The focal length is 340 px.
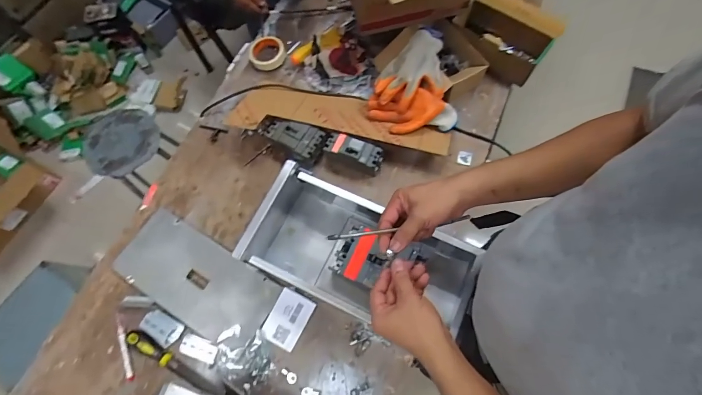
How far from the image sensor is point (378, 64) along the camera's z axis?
0.906 m

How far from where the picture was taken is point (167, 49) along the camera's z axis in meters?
1.789

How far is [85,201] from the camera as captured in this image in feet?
5.177

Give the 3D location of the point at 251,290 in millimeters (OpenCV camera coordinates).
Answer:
(-207, 195, 721)

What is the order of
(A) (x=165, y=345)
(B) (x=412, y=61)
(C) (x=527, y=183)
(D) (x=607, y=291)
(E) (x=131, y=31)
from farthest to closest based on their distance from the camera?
(E) (x=131, y=31), (B) (x=412, y=61), (A) (x=165, y=345), (C) (x=527, y=183), (D) (x=607, y=291)

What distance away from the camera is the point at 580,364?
0.752 ft

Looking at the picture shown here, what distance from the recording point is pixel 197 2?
4.332 feet

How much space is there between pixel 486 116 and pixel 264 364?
0.747 m

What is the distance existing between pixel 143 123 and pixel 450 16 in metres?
0.921

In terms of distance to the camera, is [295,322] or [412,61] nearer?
[295,322]

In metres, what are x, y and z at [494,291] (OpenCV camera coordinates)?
(0.162, 0.106, 0.390)

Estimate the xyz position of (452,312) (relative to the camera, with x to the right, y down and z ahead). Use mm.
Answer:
(204, 231, 694)

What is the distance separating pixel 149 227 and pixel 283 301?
1.147ft

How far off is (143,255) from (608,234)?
805 millimetres

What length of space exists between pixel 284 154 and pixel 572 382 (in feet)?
2.423

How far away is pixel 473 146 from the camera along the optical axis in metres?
0.817

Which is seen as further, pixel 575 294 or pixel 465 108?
pixel 465 108

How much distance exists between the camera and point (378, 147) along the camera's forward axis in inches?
30.87

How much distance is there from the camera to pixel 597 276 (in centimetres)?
24.9

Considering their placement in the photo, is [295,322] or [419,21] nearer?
[295,322]

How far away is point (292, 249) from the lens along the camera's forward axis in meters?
0.770

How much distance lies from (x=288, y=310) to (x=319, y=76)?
0.586 metres

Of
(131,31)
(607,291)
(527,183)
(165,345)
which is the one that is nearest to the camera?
(607,291)
